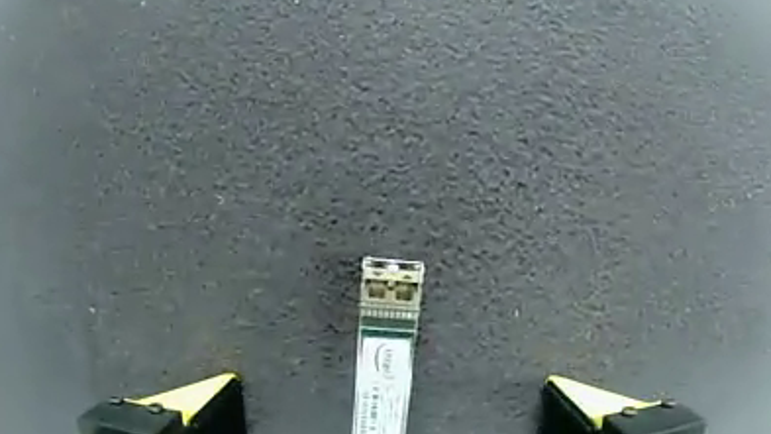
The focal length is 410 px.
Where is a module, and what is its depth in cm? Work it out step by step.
Position in the image: (383, 389)
Endpoints: (355, 360), (412, 365)
Apparent span = √((412 − 355)² + (365 − 360)²) = 57 px
Real span ≈ 1.3 cm
Depth = focal length × real span / apparent span = 410 × 1.3 / 57 = 9.4 cm
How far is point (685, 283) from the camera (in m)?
0.102
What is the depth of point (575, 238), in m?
0.101
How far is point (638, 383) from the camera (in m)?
0.103
